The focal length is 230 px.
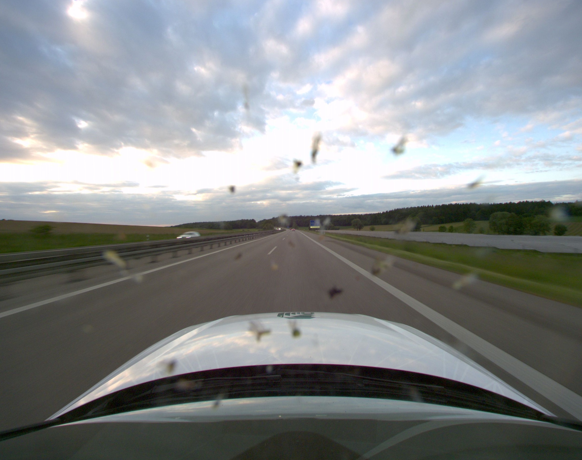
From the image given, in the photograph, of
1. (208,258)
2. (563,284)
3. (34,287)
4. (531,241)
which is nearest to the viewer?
(563,284)

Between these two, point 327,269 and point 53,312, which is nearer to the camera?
point 53,312

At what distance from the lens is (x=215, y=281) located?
6720mm

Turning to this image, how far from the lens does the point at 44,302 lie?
194 inches

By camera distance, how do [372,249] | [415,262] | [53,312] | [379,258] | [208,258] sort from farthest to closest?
[372,249]
[208,258]
[379,258]
[415,262]
[53,312]

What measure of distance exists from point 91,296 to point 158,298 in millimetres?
1642

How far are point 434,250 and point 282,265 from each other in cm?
873

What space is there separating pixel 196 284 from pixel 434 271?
24.3ft

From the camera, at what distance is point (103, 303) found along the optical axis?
4.85m

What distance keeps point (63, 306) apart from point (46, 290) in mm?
2717

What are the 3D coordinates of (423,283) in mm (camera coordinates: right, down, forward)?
(3492, 1387, 5957)

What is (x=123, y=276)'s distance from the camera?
25.4 ft

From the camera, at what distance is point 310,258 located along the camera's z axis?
11.2 m

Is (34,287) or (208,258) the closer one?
(34,287)

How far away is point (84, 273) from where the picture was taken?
894cm

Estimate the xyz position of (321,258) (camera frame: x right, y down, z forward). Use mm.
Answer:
(1489, 1376, 11173)

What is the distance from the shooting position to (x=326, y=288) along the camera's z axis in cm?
571

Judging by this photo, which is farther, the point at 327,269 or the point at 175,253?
the point at 175,253

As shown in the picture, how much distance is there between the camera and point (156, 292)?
5.47 meters

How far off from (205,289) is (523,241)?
69694 mm

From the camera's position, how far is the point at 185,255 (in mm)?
14066

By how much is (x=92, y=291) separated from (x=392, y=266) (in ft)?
30.5

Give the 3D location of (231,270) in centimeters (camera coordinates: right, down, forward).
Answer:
(-222, 148, 851)
